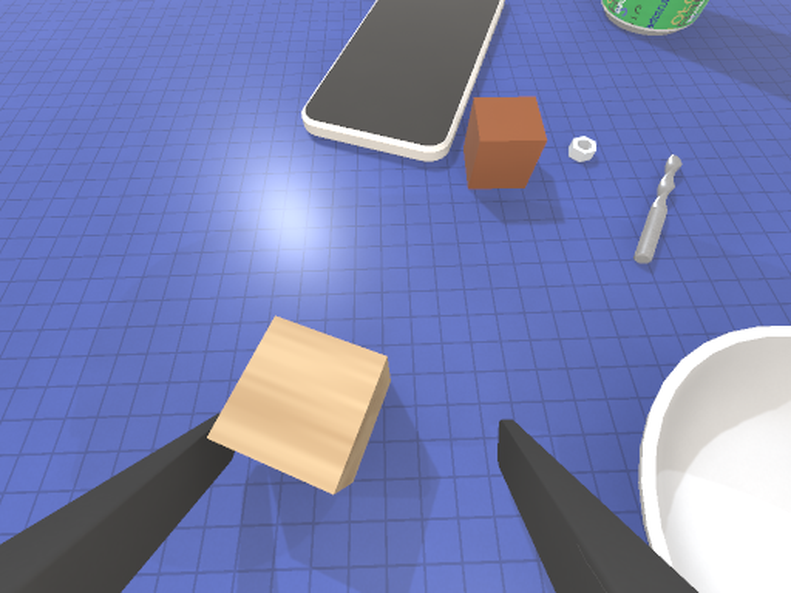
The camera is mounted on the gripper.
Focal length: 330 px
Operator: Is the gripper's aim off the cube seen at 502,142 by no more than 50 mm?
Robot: no
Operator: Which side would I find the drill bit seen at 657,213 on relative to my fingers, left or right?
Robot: It's right for the drill bit seen at 657,213.
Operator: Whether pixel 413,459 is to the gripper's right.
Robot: yes
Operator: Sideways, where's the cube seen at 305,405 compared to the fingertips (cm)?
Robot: About 1.2 cm to the left.
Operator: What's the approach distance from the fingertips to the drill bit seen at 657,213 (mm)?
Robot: 48 mm ahead.
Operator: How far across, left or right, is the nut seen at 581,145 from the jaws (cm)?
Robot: Just about 9.1 cm to the right.
